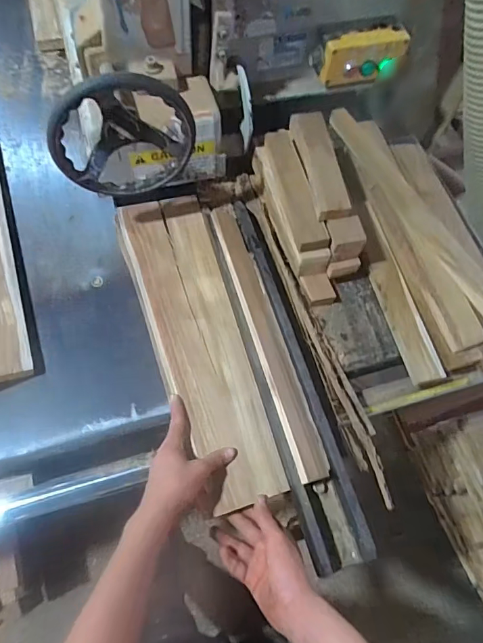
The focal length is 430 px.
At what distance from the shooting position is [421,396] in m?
0.721

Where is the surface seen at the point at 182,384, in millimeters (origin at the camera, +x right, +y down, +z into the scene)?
(-86, 93, 639)

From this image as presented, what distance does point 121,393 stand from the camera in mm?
650

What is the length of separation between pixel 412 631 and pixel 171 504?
3.715 ft

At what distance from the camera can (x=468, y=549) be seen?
1.142 m

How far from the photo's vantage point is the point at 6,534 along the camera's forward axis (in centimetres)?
101.9

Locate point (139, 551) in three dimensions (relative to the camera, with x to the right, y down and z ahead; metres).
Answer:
(-0.105, 0.238, 0.449)

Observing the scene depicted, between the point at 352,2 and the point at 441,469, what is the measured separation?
43.37 inches

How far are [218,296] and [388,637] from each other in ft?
3.821

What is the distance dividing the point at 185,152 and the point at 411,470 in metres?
1.288

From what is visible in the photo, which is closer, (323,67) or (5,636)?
(323,67)

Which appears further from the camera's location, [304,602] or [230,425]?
[230,425]

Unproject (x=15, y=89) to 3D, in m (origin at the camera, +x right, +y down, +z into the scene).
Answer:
(-0.466, -0.480, 0.899)

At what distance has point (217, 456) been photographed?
580 mm

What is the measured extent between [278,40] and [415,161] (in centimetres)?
33.8

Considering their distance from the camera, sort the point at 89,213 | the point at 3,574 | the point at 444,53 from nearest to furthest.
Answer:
the point at 89,213 < the point at 444,53 < the point at 3,574

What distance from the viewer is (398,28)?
73.9cm

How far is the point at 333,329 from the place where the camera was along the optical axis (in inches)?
28.28

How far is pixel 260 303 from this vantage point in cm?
67.9

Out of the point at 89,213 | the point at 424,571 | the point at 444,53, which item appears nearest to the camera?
the point at 89,213

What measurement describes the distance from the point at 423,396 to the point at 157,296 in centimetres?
47.0

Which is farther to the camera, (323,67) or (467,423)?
(467,423)

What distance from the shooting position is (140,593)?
433 mm
